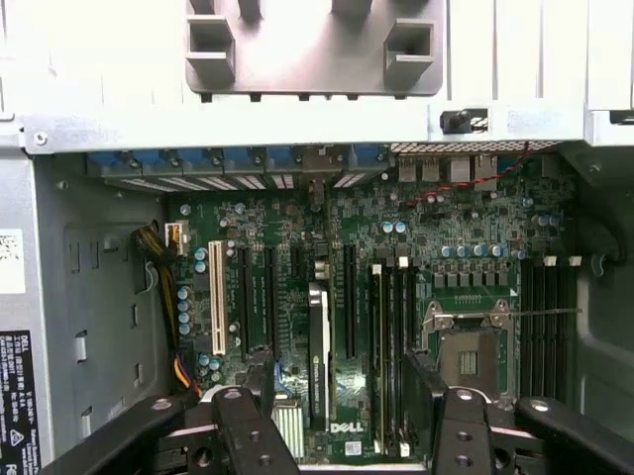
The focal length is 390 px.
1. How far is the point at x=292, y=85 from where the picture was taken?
0.314 metres
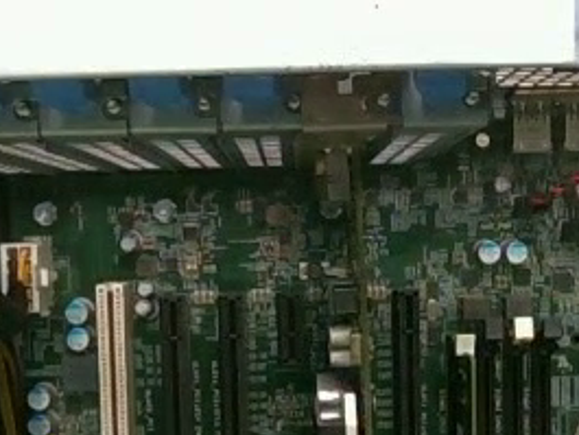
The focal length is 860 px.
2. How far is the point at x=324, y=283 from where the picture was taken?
0.305 metres
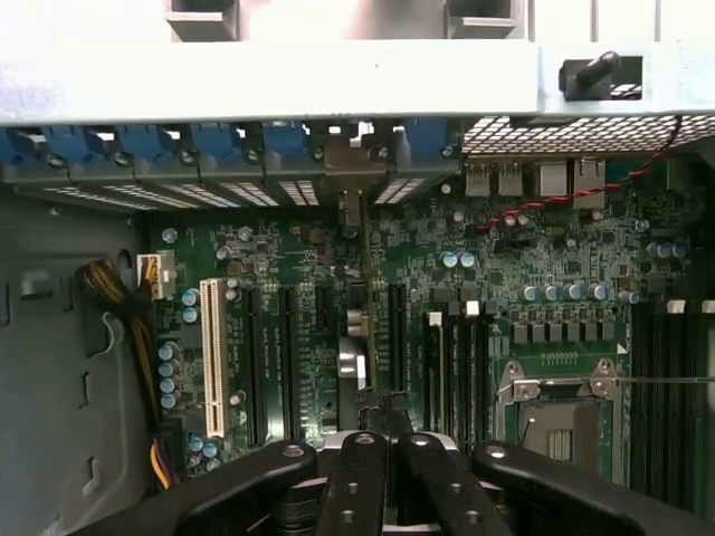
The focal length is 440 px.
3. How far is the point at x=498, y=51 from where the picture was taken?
0.098 metres
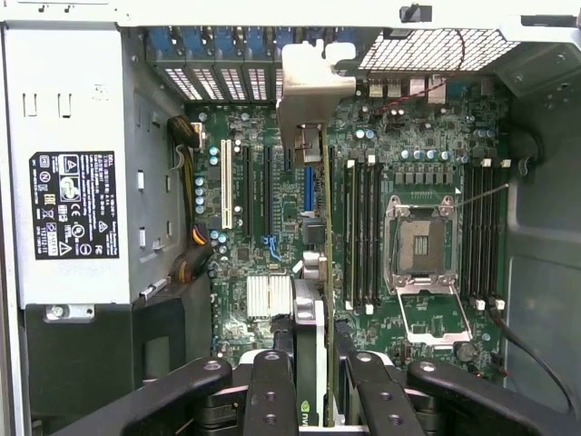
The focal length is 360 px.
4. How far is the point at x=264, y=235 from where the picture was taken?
0.360 metres
